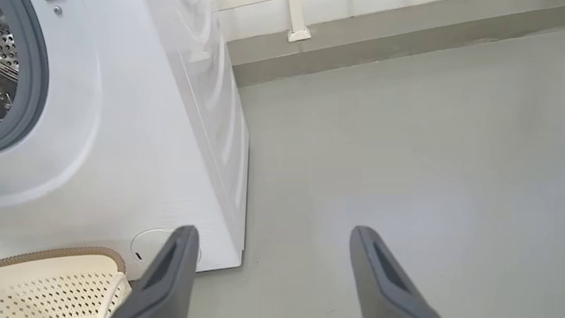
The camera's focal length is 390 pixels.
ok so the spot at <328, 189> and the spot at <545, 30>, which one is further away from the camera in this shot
The spot at <545, 30>.
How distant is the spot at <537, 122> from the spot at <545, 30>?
47.2 centimeters.
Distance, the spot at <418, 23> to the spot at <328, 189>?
64.5 centimeters.
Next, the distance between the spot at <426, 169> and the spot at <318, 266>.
28.8 centimeters.
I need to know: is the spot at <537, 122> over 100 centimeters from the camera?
No.
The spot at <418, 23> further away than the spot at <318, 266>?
Yes.
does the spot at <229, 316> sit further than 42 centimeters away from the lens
Yes.
